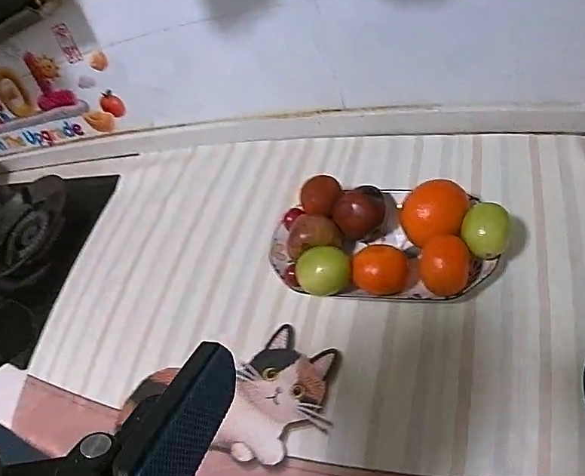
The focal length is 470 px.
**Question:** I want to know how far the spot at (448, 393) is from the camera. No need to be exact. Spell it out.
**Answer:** forty-three centimetres

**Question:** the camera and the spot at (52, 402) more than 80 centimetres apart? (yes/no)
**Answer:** no

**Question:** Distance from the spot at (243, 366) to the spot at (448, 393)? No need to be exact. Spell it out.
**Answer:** twenty-three centimetres

